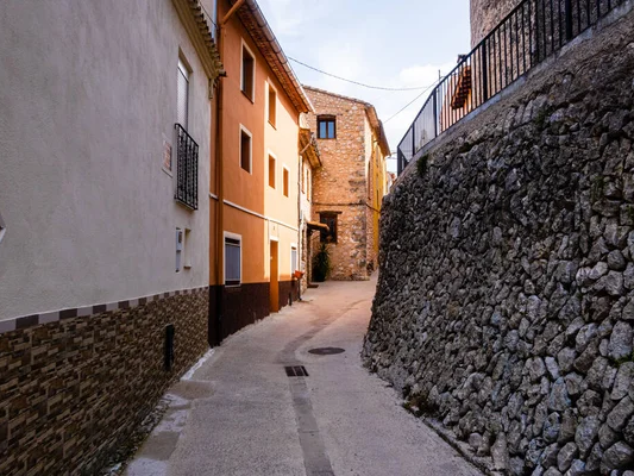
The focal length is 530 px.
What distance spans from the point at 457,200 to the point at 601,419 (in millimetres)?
3883

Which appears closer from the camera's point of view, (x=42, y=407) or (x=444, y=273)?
(x=42, y=407)

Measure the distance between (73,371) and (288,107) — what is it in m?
14.6

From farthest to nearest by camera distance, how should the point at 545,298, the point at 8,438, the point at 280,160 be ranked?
the point at 280,160, the point at 545,298, the point at 8,438

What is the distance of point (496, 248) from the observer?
5499 millimetres

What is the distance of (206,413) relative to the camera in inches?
255

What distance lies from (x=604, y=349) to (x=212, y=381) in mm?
5917

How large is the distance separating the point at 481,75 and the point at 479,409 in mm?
4903

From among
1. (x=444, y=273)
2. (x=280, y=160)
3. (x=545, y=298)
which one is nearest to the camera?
(x=545, y=298)

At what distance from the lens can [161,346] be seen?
6.76 metres

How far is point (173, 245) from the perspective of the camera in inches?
287

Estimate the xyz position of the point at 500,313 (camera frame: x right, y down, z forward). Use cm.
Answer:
(179, 74, 509)

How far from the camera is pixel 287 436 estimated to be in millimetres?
5731

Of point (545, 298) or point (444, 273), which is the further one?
point (444, 273)

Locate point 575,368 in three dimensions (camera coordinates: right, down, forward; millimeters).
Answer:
(1843, 930, 3701)

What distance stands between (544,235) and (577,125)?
3.16 feet

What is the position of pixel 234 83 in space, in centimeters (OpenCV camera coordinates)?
(-182, -343, 1176)

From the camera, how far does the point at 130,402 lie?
17.8 feet

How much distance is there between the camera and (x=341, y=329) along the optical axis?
13674mm

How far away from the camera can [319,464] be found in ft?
16.2

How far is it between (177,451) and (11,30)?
3.99 m

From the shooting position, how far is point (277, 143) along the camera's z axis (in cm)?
1608
